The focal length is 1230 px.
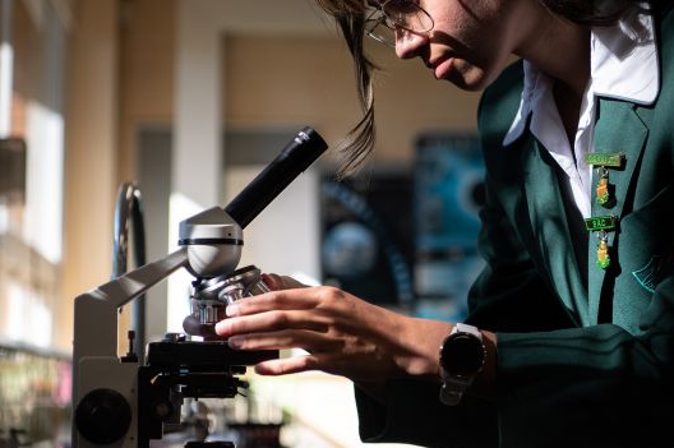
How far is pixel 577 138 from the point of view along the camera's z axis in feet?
4.45

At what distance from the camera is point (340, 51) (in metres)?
6.80

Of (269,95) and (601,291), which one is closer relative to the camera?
(601,291)

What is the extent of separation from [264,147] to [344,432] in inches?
61.8

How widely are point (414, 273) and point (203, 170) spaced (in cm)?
122

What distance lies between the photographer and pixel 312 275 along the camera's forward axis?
6.47 m

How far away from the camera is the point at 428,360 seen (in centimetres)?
103

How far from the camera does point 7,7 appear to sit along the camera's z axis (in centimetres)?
400

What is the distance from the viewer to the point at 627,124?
4.02 feet

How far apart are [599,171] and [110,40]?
5.54 m

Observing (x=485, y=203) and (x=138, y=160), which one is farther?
(x=138, y=160)

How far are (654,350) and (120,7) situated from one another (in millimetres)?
5938

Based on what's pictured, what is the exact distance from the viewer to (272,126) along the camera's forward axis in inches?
263

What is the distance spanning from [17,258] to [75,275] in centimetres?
143

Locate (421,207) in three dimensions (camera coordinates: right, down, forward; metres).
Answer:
(0.45, -0.09, 6.49)

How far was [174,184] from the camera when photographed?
6479mm

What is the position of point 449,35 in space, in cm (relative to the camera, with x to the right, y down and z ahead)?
(12, -20, 129)

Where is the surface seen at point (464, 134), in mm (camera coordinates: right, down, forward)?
(682, -480, 6596)

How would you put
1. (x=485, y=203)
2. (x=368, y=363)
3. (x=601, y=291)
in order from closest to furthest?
(x=368, y=363)
(x=601, y=291)
(x=485, y=203)

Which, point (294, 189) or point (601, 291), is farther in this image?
point (294, 189)

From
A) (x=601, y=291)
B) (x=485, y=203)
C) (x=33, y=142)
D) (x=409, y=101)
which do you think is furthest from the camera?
(x=409, y=101)

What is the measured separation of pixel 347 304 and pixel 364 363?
0.05 metres

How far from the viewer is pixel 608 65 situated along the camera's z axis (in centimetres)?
126
